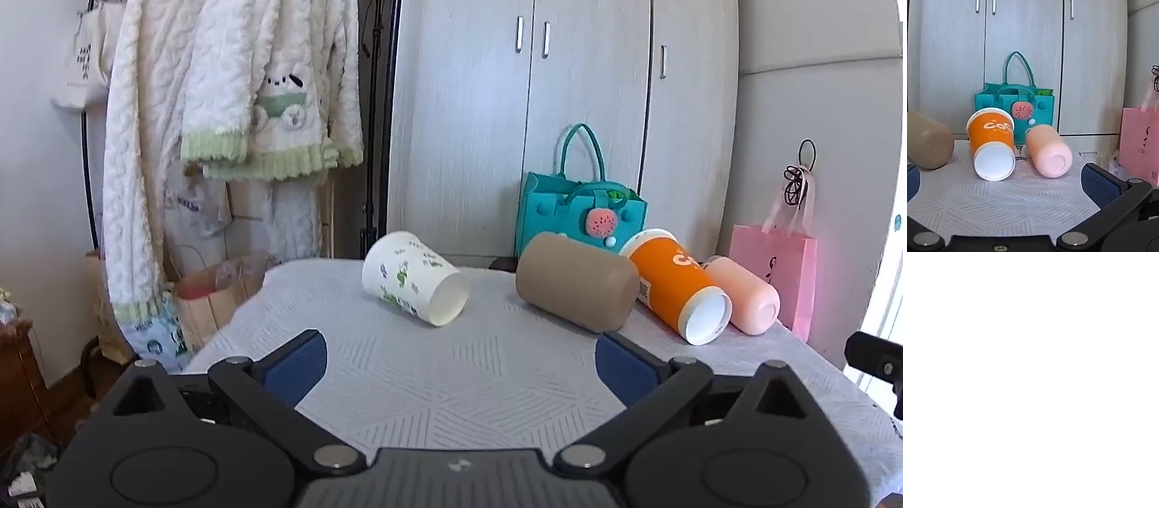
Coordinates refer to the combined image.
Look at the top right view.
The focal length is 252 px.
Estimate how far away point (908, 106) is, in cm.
111.0
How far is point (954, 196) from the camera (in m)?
0.309
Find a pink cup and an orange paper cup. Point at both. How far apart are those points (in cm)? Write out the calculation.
Pink cup: pixel (1049, 151), depth ≈ 36.2 cm
Orange paper cup: pixel (993, 144), depth ≈ 34.9 cm
Gap across the image ≈ 8.2 cm
Depth gap = 36.2 − 34.9 = 1.3 cm
Straight-line distance = √(gap across the image² + depth gap²) = √(8.2² + 1.3²) = 8.3 cm
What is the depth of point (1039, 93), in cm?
102.4
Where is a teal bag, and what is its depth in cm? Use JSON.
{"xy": [1013, 104], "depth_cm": 90.9}
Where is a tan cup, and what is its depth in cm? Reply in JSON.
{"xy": [924, 140], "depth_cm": 36.0}
